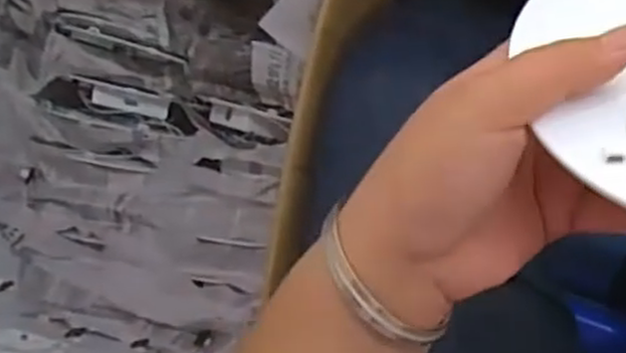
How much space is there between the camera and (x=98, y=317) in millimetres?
662

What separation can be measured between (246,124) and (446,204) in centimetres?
43.1

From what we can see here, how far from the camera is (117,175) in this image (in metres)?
0.664

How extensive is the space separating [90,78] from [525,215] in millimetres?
484

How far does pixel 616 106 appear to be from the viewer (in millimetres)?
227

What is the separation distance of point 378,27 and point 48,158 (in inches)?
12.40

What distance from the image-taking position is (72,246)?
2.172ft

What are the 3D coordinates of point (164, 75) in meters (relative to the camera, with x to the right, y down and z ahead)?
(-0.121, -0.084, 0.689)

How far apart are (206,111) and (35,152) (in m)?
0.137

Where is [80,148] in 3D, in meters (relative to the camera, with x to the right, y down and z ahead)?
(-0.183, -0.021, 0.666)

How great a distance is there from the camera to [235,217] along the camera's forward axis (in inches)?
25.06

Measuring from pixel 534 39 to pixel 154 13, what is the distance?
1.498ft

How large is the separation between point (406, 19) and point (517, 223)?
28.3 cm

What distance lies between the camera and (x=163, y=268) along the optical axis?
25.39 inches

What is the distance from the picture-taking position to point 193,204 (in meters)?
0.644

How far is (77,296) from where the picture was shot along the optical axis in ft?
2.148

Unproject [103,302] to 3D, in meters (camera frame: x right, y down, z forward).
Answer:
(-0.163, 0.103, 0.648)

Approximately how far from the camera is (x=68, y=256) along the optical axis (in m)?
0.665
